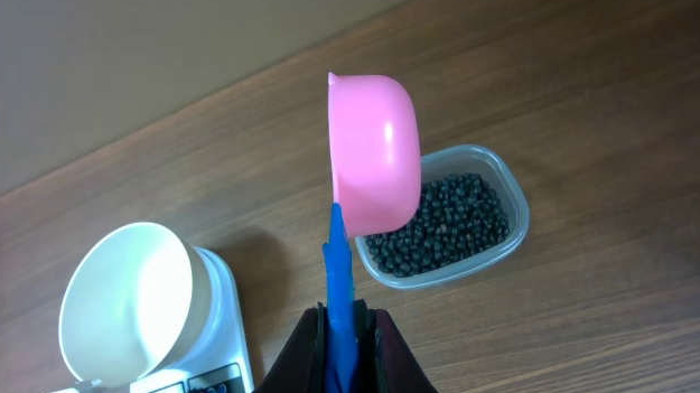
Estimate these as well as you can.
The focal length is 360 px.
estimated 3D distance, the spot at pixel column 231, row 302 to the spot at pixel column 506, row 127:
39.0 cm
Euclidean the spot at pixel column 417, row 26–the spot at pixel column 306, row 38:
16.7 cm
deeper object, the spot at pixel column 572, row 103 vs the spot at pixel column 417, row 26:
the spot at pixel column 417, row 26
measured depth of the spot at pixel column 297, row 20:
52.2 cm
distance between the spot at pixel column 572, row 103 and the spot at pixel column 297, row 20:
38.1 cm
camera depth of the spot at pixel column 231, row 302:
42.9 cm
